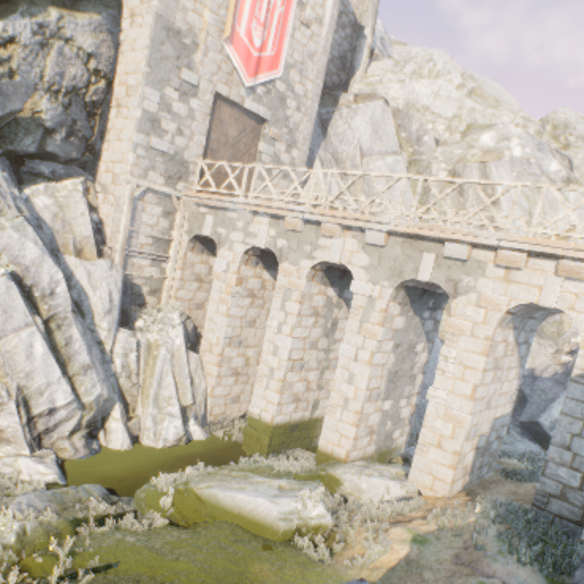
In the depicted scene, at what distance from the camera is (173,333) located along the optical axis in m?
18.1

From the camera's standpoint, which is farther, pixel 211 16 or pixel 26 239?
pixel 211 16

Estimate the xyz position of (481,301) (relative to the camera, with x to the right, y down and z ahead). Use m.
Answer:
(4.65, 0.29, 12.38)

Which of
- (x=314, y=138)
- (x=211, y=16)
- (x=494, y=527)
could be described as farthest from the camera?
(x=314, y=138)

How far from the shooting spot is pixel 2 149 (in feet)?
51.8

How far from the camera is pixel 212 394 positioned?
59.5ft

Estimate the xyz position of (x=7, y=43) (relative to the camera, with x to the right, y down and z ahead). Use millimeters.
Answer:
(-7919, -6805, 14963)

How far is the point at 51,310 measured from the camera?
14.4 meters

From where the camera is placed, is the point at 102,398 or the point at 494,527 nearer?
the point at 494,527

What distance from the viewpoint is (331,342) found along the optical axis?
703 inches

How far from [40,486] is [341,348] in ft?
28.1

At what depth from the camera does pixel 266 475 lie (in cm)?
1269

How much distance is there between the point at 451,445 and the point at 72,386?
1067cm

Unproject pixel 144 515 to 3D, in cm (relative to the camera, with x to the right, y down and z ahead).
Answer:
(-332, 507, 1099)

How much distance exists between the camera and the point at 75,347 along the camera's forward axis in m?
14.7

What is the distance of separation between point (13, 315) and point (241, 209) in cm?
784

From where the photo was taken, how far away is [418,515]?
37.4 feet

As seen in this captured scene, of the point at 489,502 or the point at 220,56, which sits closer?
the point at 489,502

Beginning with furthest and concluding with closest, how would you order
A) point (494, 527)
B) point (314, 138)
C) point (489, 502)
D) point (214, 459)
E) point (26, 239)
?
point (314, 138), point (214, 459), point (26, 239), point (489, 502), point (494, 527)

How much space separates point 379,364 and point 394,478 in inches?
126

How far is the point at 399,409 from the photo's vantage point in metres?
16.3

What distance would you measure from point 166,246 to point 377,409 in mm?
10231

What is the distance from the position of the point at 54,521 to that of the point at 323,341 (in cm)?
1026
